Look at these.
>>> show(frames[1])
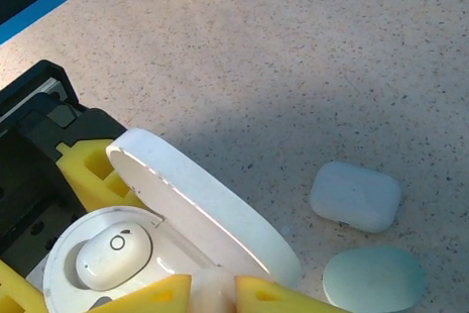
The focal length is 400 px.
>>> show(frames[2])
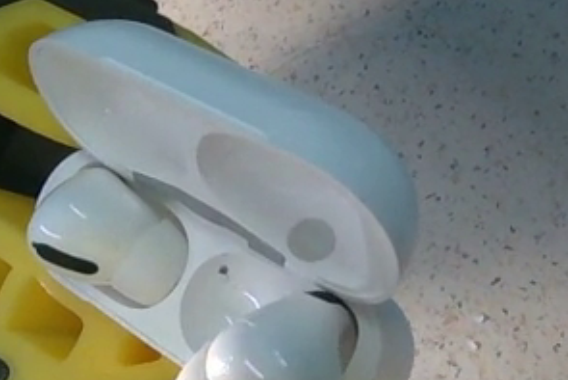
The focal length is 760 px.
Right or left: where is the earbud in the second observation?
left
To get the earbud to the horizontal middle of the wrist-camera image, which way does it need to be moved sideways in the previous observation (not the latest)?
right
